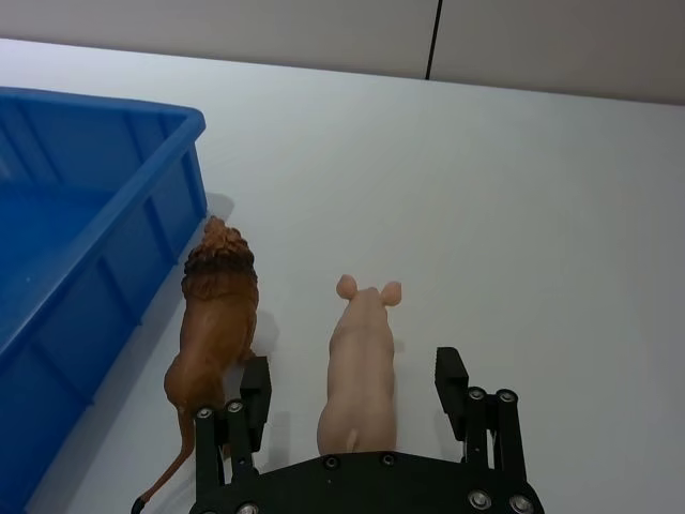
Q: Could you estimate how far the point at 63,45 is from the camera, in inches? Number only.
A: 20.1
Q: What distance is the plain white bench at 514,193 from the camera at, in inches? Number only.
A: 13.5
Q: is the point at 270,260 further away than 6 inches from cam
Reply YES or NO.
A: YES
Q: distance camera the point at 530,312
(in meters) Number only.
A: 0.256
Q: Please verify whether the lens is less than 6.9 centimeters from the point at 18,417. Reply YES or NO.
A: NO
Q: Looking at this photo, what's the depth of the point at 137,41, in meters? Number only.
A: 0.507
